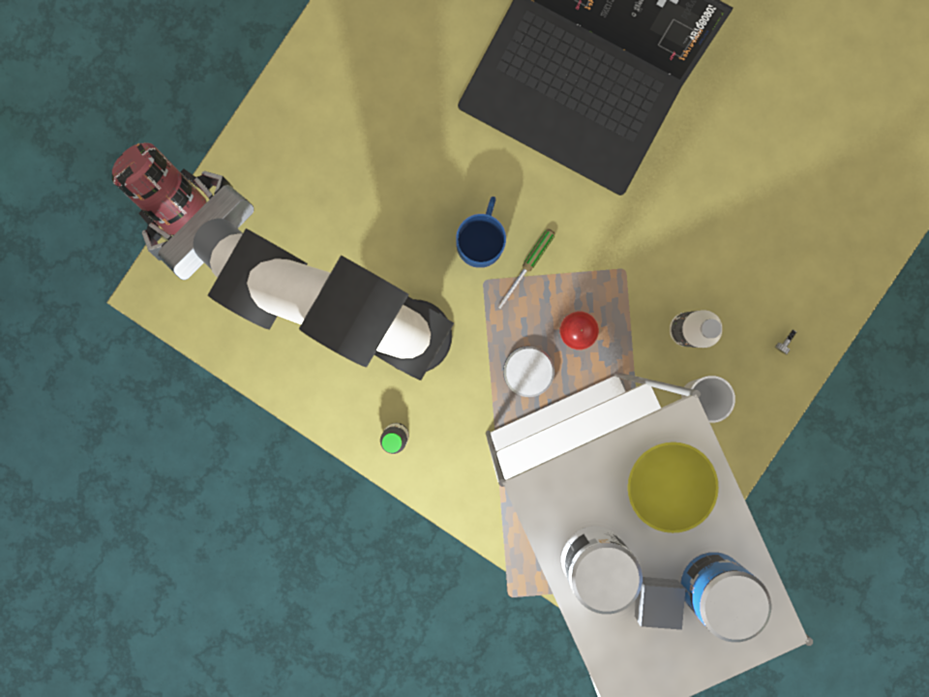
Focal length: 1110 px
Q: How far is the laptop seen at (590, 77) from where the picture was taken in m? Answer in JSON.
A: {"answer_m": 1.88}
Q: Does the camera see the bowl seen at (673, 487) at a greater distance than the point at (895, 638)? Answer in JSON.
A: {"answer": false}
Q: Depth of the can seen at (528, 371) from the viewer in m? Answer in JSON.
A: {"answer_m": 1.86}
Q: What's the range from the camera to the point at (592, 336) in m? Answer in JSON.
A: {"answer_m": 1.84}
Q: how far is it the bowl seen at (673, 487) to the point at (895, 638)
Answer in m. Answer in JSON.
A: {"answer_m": 1.79}
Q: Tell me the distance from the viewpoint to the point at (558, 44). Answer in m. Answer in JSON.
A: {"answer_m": 1.88}
